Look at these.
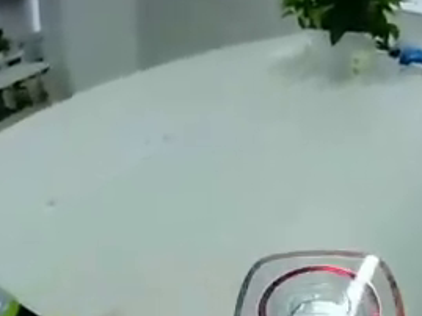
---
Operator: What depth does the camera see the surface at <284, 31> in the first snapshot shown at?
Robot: Roughly 255.2 centimetres.
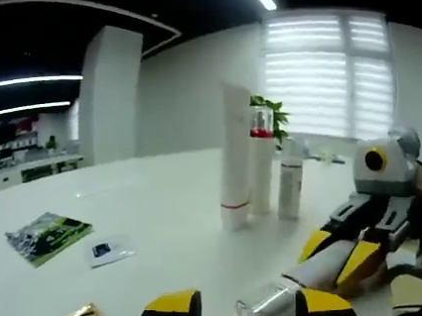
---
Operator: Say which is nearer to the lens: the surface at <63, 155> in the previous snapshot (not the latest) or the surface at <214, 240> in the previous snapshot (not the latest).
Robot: the surface at <214, 240> in the previous snapshot (not the latest)
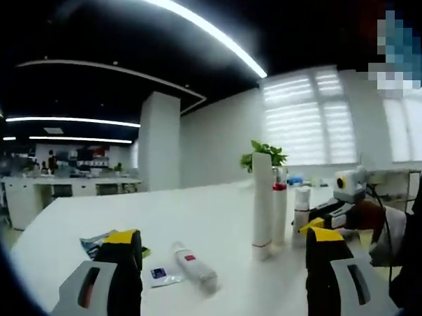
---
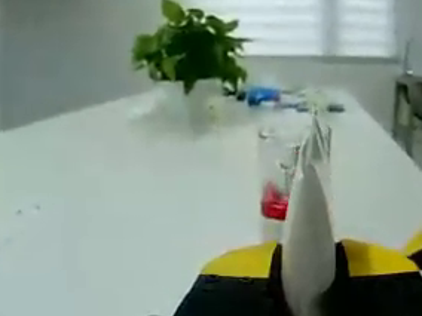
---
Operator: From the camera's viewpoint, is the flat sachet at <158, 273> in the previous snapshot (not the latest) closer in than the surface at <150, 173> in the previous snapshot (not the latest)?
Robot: yes
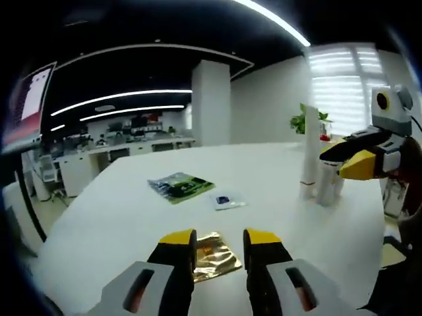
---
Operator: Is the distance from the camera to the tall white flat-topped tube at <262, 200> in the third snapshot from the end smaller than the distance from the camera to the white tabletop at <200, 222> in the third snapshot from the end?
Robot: yes
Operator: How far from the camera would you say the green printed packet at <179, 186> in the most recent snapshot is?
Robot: That's 33.9 centimetres.
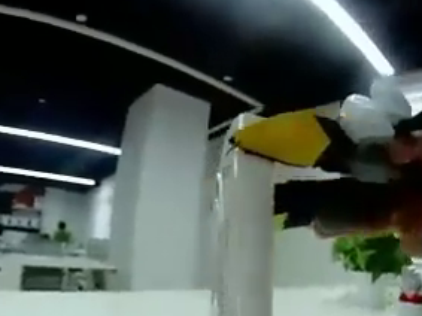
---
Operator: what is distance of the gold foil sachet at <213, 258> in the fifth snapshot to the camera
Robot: Somewhere near 13.2 centimetres.
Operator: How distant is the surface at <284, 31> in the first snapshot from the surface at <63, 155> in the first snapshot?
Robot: Around 236.4 centimetres, point to point.
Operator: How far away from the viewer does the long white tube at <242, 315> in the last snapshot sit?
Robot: The camera is 12.2 centimetres from the long white tube at <242, 315> in the last snapshot.
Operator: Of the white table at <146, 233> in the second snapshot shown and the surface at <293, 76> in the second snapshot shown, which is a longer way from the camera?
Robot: The surface at <293, 76> in the second snapshot shown is further.
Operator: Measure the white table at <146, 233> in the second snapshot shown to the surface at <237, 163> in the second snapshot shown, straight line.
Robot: About 15.4 centimetres apart.
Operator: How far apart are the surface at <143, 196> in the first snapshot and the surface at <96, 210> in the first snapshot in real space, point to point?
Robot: Looks like 6.8 centimetres.
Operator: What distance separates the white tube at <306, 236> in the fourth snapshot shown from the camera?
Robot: Close to 8.8 centimetres.
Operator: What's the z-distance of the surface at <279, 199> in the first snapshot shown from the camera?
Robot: 39.2 centimetres or so.
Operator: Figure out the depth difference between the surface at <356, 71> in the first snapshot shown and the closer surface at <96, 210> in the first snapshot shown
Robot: The gap is 40.5 centimetres.
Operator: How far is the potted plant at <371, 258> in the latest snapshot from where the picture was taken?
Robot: It's about 94.8 centimetres away.
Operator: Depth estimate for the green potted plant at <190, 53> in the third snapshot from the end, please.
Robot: I'd estimate 85.2 centimetres.
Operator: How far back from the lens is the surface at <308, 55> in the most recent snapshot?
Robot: Its depth is about 287.3 centimetres.
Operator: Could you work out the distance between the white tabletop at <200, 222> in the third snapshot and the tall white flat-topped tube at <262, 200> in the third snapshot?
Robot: Close to 27.8 centimetres.
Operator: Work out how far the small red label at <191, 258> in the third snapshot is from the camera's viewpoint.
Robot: Looks like 18.9 centimetres.
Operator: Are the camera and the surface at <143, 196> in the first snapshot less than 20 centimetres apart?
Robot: no
